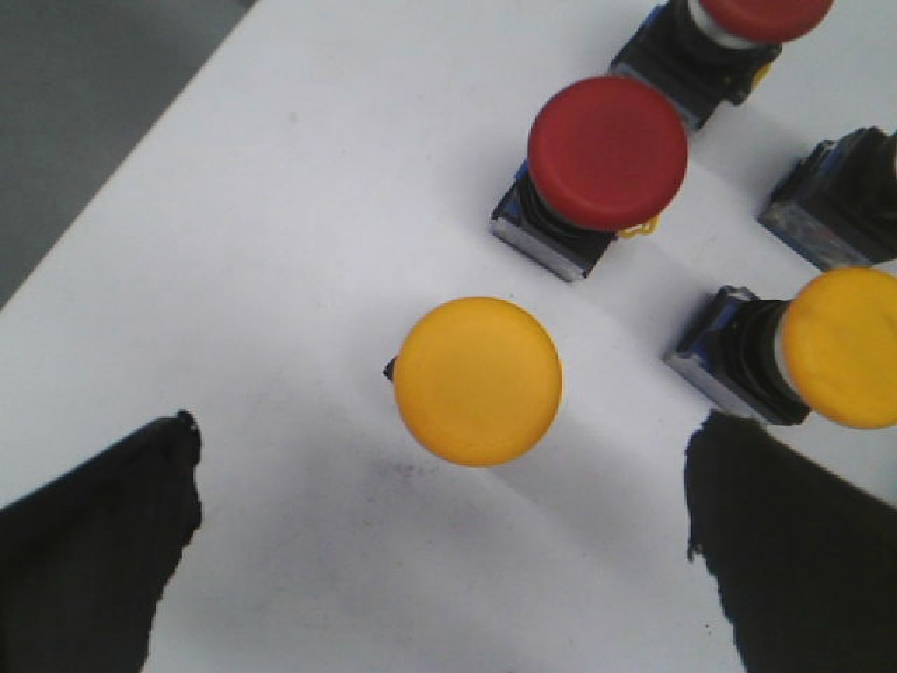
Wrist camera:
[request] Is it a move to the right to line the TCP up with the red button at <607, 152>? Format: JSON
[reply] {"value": true}
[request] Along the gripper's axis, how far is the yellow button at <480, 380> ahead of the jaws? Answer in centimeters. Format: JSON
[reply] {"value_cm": 4.1}
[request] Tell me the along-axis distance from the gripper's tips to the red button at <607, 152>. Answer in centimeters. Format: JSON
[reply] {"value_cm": 6.8}
